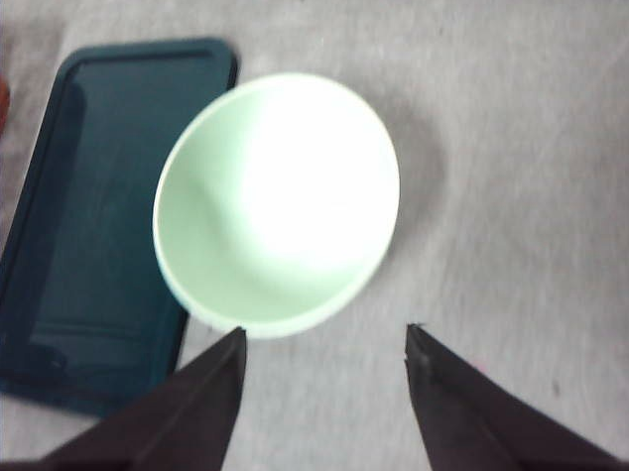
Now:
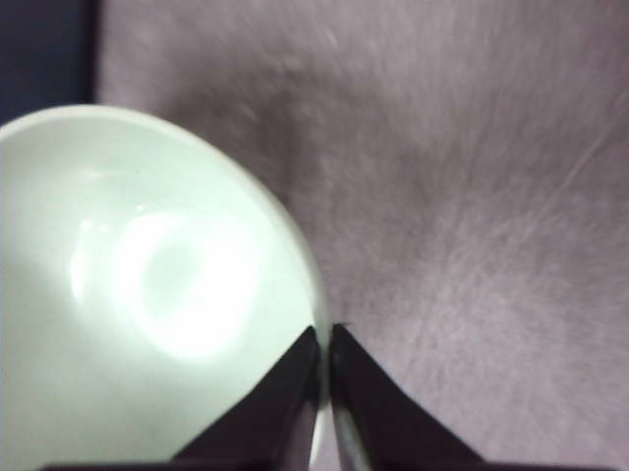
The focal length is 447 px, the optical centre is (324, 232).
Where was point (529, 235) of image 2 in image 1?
[518, 193]
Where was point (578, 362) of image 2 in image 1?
[565, 279]
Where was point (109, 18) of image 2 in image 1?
[236, 82]
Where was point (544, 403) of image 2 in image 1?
[543, 312]
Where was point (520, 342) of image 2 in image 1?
[520, 268]
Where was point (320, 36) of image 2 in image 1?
[372, 84]
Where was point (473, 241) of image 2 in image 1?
[480, 200]
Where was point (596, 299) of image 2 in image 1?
[571, 233]
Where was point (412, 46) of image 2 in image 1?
[431, 85]
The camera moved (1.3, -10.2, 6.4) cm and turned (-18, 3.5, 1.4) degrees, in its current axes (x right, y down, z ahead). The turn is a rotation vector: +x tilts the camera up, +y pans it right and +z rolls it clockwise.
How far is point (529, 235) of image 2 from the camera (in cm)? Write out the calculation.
Match in image 1: (518, 193)
Lens distortion: small
With the camera's turn undone = (518, 193) rotated by (18, -3.5, -1.4) degrees = (498, 40)
Parallax in y = 40 - 235 = -195 px
Pixels from centre = 40 - 232 = -192 px
Depth = (focal length · move down - pixels from centre · move ahead) / parallax = (447 · (-10.2) - (-192) · 6.4) / (-195) = (-4559.4 - (-1228.8)) / (-195) = -3330.6 / (-195) = 17.1 cm
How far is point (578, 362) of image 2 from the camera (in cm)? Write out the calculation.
Match in image 1: (565, 279)
Lens distortion: small
With the camera's turn undone = (565, 279) rotated by (18, -3.5, -1.4) degrees = (534, 132)
Parallax in y = 132 - 362 = -230 px
Pixels from centre = 132 - 232 = -100 px
Depth = (focal length · move down - pixels from centre · move ahead) / parallax = (447 · (-10.2) - (-100) · 6.4) / (-230) = (-4559.4 - (-640)) / (-230) = -3919.4 / (-230) = 17.0 cm
